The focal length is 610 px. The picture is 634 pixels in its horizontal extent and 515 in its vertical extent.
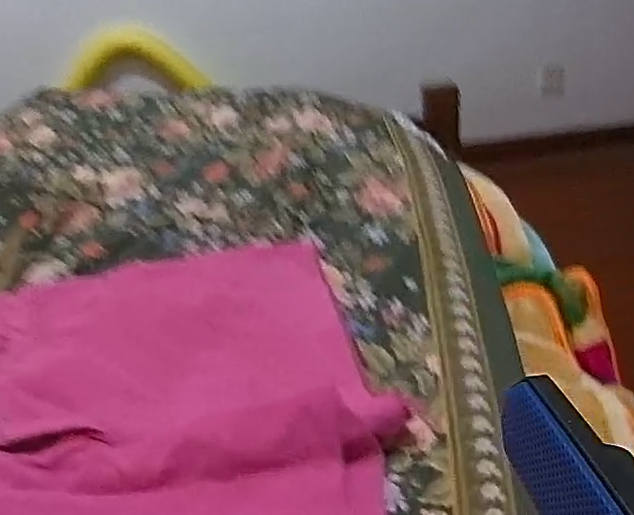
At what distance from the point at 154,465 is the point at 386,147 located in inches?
17.96

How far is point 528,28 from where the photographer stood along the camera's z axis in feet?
5.57

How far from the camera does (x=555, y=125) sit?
6.240ft

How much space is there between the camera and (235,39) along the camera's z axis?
5.183ft

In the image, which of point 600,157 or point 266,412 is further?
point 600,157

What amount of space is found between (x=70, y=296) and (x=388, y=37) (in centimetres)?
140.4

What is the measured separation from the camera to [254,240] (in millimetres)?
548

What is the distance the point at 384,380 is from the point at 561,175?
1633 millimetres

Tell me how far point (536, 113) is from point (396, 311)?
63.66 inches

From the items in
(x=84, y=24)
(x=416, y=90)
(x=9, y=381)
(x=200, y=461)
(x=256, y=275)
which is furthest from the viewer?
(x=416, y=90)

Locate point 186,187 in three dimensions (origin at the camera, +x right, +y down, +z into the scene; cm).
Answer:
(-15.7, -8.4, 71.8)

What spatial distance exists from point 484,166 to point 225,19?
3.065ft

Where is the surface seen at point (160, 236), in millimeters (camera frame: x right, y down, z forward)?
(-145, -19, 554)

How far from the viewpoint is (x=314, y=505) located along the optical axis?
0.33 m

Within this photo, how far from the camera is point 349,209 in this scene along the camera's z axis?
0.60 meters

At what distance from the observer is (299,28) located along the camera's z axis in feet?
5.22

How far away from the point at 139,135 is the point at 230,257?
402 millimetres

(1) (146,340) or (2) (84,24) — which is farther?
(2) (84,24)

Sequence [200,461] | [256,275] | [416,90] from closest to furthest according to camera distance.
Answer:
[200,461] < [256,275] < [416,90]

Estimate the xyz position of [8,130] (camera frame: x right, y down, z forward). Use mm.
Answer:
(-462, -189, 817)

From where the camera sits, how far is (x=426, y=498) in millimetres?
340

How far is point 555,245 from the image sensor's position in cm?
155.4

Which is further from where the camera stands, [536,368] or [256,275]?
[256,275]
